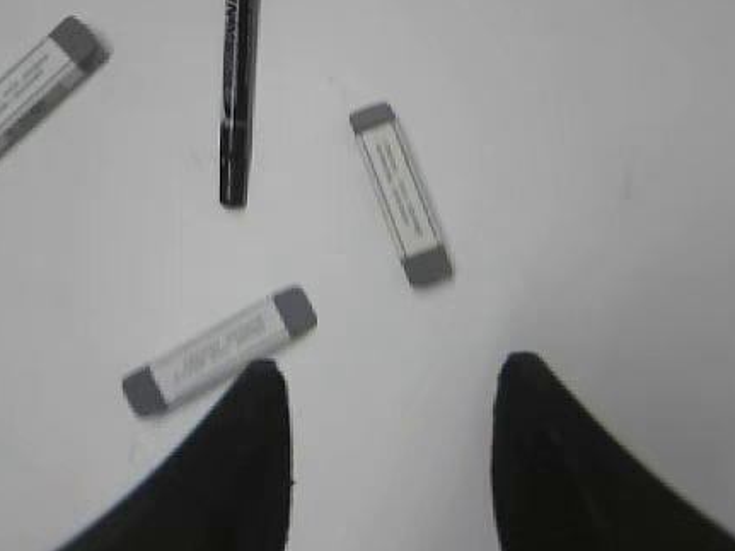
the point at 520,381 or the point at 396,352 nearer camera ... the point at 520,381
distance camera to the pen at pixel 243,26 ... 28.4 centimetres
depth reading for the point at 616,200 ... 27.7 centimetres
the point at 437,529–the point at 369,504 distance ... 2.3 centimetres
nearer the camera, the point at 243,550 or the point at 437,529 ... the point at 243,550
the point at 111,475 depth estimate ... 27.5 centimetres
the point at 369,504 depth estimate ... 27.0 centimetres
